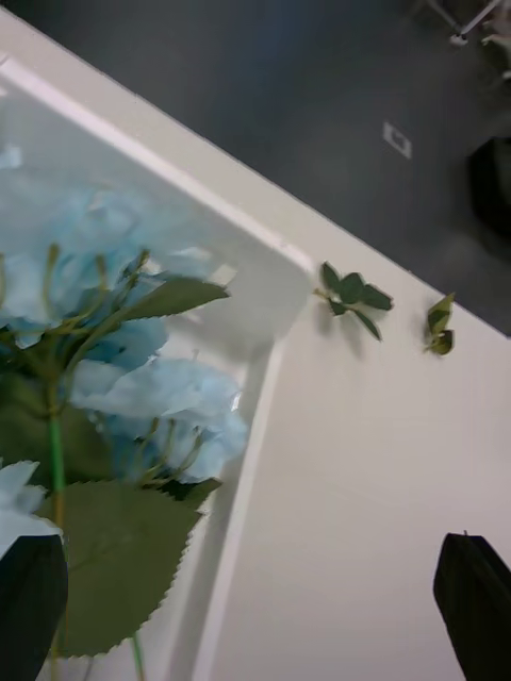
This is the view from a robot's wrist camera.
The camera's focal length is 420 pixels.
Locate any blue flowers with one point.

<128, 351>

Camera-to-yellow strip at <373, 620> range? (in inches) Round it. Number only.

no yellow strip in this image

